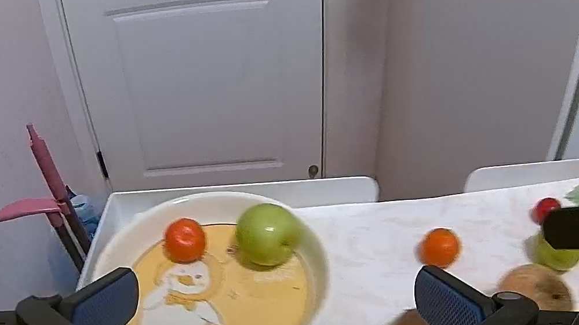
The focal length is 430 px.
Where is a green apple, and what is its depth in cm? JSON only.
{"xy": [268, 242], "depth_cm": 35.3}
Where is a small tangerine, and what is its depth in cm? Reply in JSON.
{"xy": [185, 239], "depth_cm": 37.0}
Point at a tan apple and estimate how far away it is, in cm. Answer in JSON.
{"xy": [538, 287], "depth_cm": 27.2}
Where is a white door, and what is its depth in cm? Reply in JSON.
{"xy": [196, 3], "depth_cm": 113.5}
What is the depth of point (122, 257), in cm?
36.8
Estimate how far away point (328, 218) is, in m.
0.433
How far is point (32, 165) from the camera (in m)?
1.038
